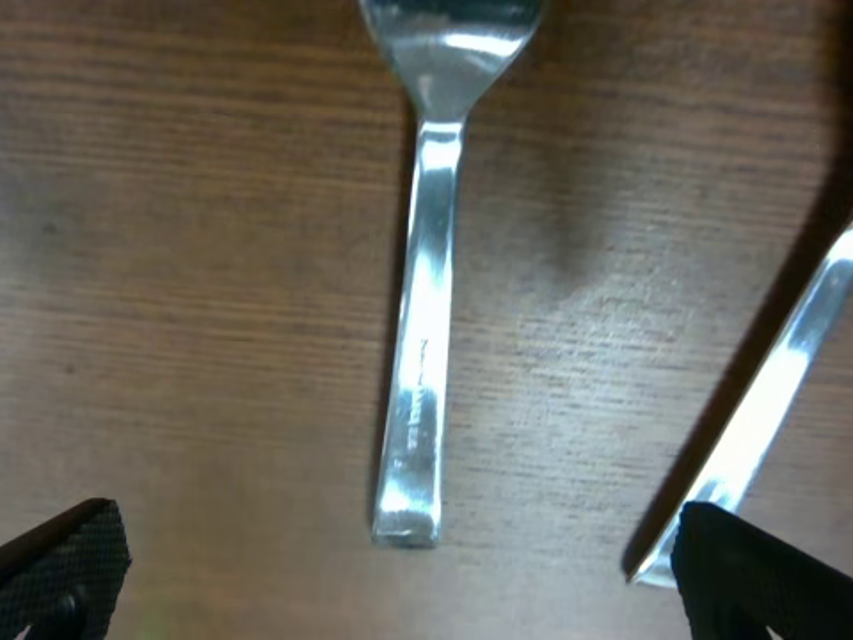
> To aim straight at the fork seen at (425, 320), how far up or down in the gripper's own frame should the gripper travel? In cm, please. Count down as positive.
-2.1
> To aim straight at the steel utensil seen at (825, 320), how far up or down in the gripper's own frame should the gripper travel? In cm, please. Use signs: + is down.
-2.3
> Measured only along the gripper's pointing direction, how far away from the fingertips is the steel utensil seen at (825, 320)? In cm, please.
3.3
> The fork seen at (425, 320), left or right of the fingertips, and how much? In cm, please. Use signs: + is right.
+0.7
